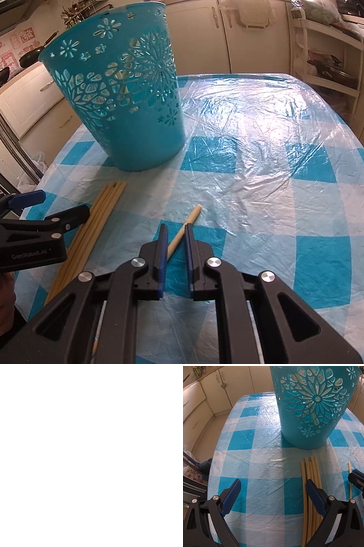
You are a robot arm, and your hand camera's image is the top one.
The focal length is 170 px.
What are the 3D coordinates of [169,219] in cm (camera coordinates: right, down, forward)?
(-1.1, 3.1, 14.1)

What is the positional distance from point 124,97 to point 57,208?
166mm

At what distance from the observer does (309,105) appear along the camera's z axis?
20.3 centimetres

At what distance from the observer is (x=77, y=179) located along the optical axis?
0.673ft

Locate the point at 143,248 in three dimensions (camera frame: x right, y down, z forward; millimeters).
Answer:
(-22, 38, 92)

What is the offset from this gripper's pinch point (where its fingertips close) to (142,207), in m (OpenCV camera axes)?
(-0.035, -0.017, 0.026)

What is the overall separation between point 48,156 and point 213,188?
4.084 feet

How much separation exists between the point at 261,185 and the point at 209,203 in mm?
50

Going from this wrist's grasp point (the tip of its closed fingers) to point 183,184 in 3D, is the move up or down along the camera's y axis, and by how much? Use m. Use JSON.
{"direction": "up", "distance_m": 0.038}

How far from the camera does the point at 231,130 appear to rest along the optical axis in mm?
198

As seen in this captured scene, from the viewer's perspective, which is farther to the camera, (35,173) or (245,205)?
(35,173)

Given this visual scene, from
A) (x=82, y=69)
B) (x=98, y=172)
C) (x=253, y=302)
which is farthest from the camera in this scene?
(x=98, y=172)

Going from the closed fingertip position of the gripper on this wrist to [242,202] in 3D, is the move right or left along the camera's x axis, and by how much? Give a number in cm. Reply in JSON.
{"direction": "right", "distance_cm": 5.2}

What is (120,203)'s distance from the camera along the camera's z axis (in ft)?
0.533

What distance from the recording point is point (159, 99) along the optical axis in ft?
0.448

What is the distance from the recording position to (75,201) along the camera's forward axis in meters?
0.179

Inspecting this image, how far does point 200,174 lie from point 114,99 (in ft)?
0.337

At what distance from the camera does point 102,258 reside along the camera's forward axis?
12.7cm

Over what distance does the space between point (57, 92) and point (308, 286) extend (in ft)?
4.647

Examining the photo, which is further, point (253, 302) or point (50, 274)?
point (50, 274)

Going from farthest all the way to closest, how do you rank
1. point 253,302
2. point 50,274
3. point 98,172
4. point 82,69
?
point 98,172 → point 50,274 → point 82,69 → point 253,302

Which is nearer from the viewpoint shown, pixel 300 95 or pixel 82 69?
pixel 82 69

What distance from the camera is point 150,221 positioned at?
0.143 m

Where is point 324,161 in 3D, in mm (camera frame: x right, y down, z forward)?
(152, -23, 137)

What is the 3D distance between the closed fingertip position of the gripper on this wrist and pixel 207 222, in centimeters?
2.4

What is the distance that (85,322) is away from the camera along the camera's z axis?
0.042m

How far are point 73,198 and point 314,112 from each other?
14.23 inches
